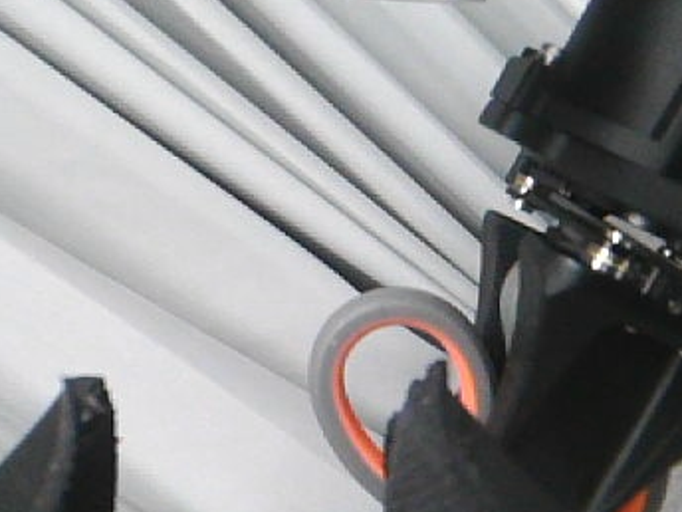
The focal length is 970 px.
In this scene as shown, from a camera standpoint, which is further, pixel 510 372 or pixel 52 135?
pixel 52 135

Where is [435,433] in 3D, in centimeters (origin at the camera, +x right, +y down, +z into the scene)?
(0.9, 1.7, 10.0)

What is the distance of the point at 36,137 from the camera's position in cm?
63.5

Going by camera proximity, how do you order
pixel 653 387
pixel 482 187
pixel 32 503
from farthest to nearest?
pixel 482 187 → pixel 653 387 → pixel 32 503

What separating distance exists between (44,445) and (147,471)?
55.2cm

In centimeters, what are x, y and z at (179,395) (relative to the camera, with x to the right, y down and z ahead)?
(-10.4, 8.9, 62.9)

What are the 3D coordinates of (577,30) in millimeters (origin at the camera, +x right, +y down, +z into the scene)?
(52, -50, 217)

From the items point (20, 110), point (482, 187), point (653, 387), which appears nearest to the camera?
point (653, 387)

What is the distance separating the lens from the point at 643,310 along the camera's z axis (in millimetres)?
199

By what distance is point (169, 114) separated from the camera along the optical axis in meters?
0.688

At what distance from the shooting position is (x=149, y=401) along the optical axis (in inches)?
24.38

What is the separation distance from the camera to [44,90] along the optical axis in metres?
0.635

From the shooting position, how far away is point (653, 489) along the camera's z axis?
21.3cm

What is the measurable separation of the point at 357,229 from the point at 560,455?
21.93 inches

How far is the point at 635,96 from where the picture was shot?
0.201 m

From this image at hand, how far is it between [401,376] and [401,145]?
0.629 ft

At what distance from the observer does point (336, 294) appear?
2.469 feet

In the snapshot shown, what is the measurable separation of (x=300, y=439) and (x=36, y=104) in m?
0.287

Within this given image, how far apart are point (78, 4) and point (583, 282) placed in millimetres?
551

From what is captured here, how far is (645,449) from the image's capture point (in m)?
0.202

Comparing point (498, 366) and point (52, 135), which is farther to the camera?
point (52, 135)

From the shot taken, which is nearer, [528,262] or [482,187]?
[528,262]

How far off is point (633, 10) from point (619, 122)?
0.90 inches
